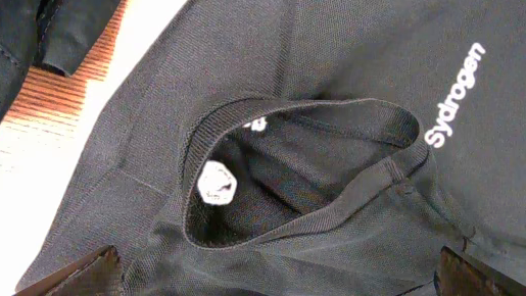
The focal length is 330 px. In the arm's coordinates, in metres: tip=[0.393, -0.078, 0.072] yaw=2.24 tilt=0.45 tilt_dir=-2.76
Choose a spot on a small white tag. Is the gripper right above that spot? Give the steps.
Small white tag: pixel (218, 182)
Spot straight below the gripper: (262, 217)
Offset right in the image ≈ -0.019 m
Offset up in the image ≈ 0.018 m
Image right, in the arm's axes = (cos(yaw), sin(yaw)) = (cos(2.24), sin(2.24)) = (-0.620, 0.784)
Image up, in the arm's axes = (-sin(yaw), cos(yaw)) = (-0.784, -0.620)
Move = offset right · image right + offset up · image up = -0.019 · (-0.620, 0.784) + 0.018 · (-0.784, -0.620) = (-0.002, -0.026) m
Target = tip + move = (0.393, -0.078) + (-0.002, -0.026) = (0.391, -0.104) m
Distance to move = √((-0.002)² + (-0.026)²) = 0.026 m
Lined up (within 0.02 m)? 0.026 ≥ 0.02, so no
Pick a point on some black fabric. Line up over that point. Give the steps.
Black fabric: pixel (34, 7)
Spot straight below the gripper: (262, 217)
Offset right in the image ≈ -0.093 m
Offset up in the image ≈ 0.087 m
Image right, in the arm's axes = (cos(yaw), sin(yaw)) = (cos(2.24), sin(2.24)) = (-0.620, 0.784)
Image up, in the arm's axes = (-sin(yaw), cos(yaw)) = (-0.784, -0.620)
Move = offset right · image right + offset up · image up = -0.093 · (-0.620, 0.784) + 0.087 · (-0.784, -0.620) = (-0.011, -0.127) m
Target = tip + move = (0.393, -0.078) + (-0.011, -0.127) = (0.382, -0.205) m
Distance to move = √((-0.011)² + (-0.127)²) = 0.127 m
Lined up to begin with (within 0.02 m)? 0.127 ≥ 0.02, so no
